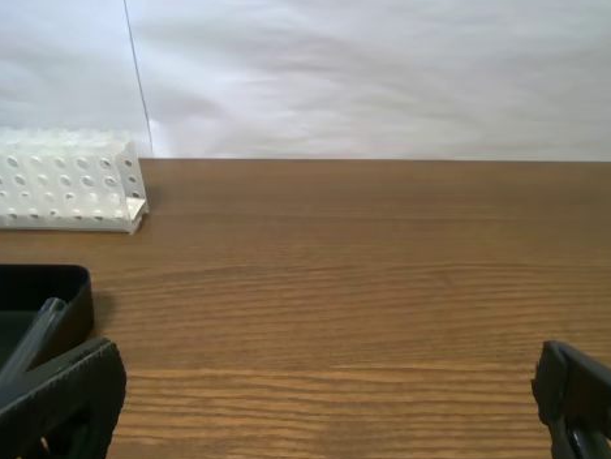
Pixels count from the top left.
- I need to know which of the point at (4,180) and the point at (519,77) is farther from the camera.
- The point at (519,77).
- Need depth of the point at (364,151) from the camera.
- ~63.1 cm.
- How far into the scene is the point at (418,429), counting from the camera?
- ~26.5 cm.
- Does the point at (136,108) or the point at (61,297) sit farther from the camera?
- The point at (136,108).
- What's the range from the camera to the point at (495,378)?
- ~29.7 cm.
